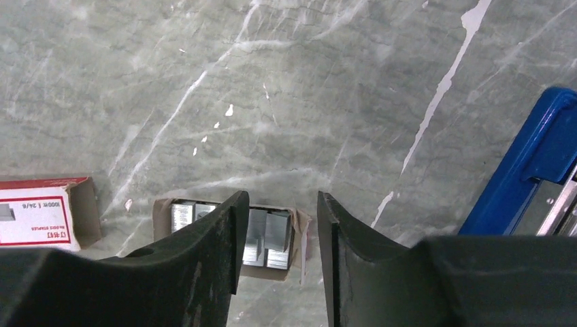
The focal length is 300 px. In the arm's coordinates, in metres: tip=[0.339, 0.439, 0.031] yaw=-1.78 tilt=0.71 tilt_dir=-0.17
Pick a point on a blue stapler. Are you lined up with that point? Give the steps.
Blue stapler: pixel (541, 160)
Where the gripper would land if lowered vertically: (285, 189)
Offset right in the image ≈ 0.131 m
Offset up in the image ≈ 0.019 m
Image right, in the arm's axes = (cos(yaw), sin(yaw)) = (cos(-1.78), sin(-1.78)) = (-0.208, -0.978)
Image up, in the arm's axes = (-sin(yaw), cos(yaw)) = (0.978, -0.208)
Move = offset right · image right + offset up · image up = 0.131 · (-0.208, -0.978) + 0.019 · (0.978, -0.208) = (-0.009, -0.132) m
Target = tip + move = (0.339, 0.439) + (-0.009, -0.132) = (0.330, 0.307) m
Distance to move = √((-0.009)² + (-0.132)²) = 0.132 m
Lined up (within 0.02 m)? 0.132 ≥ 0.02, so no
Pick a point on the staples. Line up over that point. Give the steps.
Staples: pixel (271, 235)
Where the gripper would land if lowered vertically: (285, 189)
Offset right in the image ≈ -0.007 m
Offset up in the image ≈ -0.025 m
Image right, in the arm's axes = (cos(yaw), sin(yaw)) = (cos(-1.78), sin(-1.78)) = (-0.208, -0.978)
Image up, in the arm's axes = (-sin(yaw), cos(yaw)) = (0.978, -0.208)
Move = offset right · image right + offset up · image up = -0.007 · (-0.208, -0.978) + (-0.025) · (0.978, -0.208) = (-0.023, 0.012) m
Target = tip + move = (0.339, 0.439) + (-0.023, 0.012) = (0.316, 0.451) m
Distance to move = √((-0.023)² + 0.012²) = 0.026 m
Lined up to begin with (within 0.02 m)? 0.026 ≥ 0.02, so no
